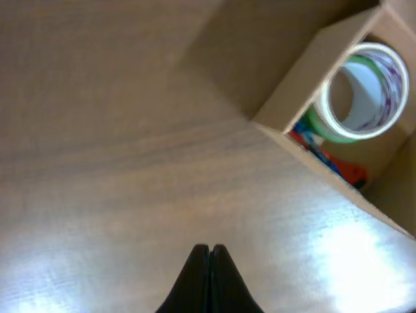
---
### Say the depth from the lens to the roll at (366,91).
The scene depth at the roll at (366,91) is 32 centimetres.

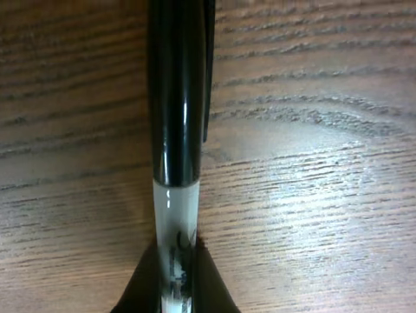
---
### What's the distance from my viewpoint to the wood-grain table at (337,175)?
The distance between the lens and the wood-grain table at (337,175) is 9 centimetres.

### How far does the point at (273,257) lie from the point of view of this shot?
In this image, the depth of the point at (273,257) is roughly 10 centimetres.

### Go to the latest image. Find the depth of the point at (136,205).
Measured from the camera, the point at (136,205) is 9 centimetres away.

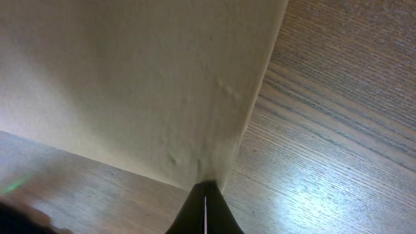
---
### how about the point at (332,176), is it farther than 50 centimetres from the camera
No.

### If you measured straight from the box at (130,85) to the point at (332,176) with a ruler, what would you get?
The vector from the box at (130,85) to the point at (332,176) has a length of 20 centimetres.

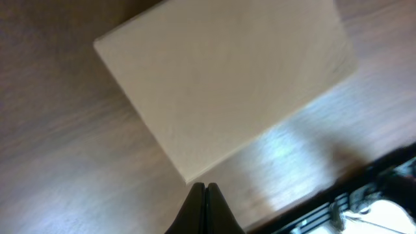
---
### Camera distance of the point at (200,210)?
The depth of the point at (200,210) is 7 centimetres.

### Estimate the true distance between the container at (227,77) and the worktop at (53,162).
The container at (227,77) and the worktop at (53,162) are 25 centimetres apart.

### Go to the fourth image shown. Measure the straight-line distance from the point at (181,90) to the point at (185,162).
The real-world distance between the point at (181,90) and the point at (185,162) is approximately 6 centimetres.

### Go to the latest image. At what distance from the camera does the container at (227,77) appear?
The range from the camera to the container at (227,77) is 18 centimetres.

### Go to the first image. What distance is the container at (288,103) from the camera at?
From where the picture was taken, the container at (288,103) is about 27 centimetres away.

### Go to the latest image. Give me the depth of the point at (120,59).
The point at (120,59) lies at roughly 16 centimetres from the camera.

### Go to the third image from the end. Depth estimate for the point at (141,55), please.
The camera is separated from the point at (141,55) by 7 centimetres.

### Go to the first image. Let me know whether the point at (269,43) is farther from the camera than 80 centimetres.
No.

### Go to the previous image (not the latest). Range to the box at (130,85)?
The photo places the box at (130,85) at a depth of 19 centimetres.

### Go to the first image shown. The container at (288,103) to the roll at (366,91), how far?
The actual distance between the container at (288,103) and the roll at (366,91) is close to 12 centimetres.

